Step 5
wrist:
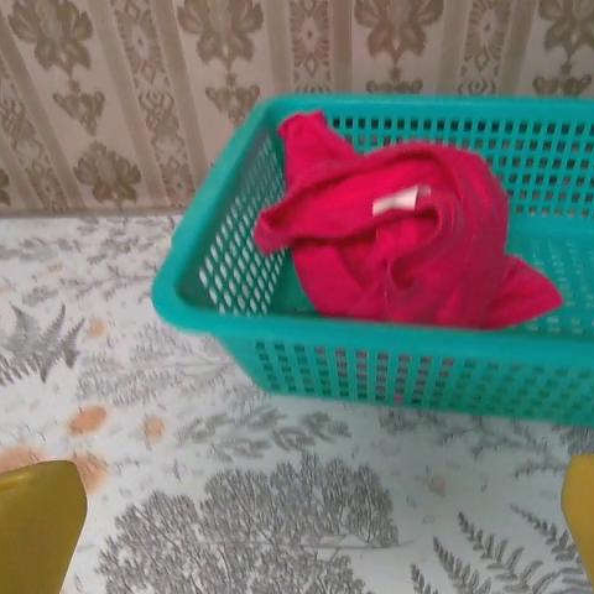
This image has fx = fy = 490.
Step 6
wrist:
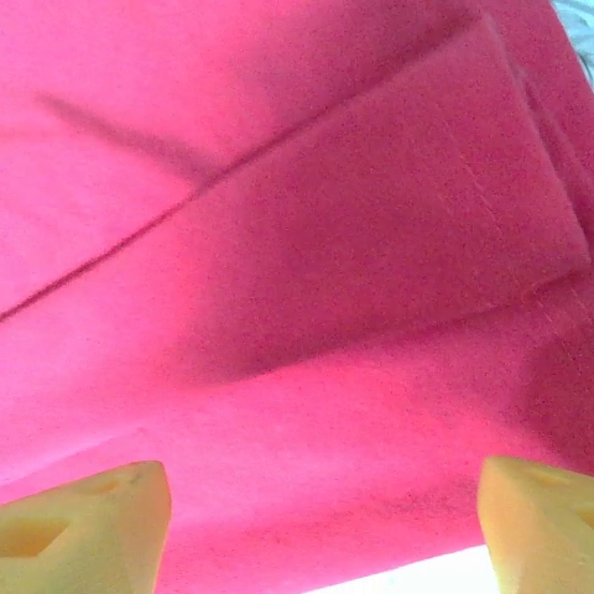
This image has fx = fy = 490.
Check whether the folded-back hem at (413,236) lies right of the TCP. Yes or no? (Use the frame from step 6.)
Yes
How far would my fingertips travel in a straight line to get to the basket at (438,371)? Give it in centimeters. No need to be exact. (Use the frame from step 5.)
~16 cm
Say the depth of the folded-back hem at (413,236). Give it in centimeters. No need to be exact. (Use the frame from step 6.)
~11 cm
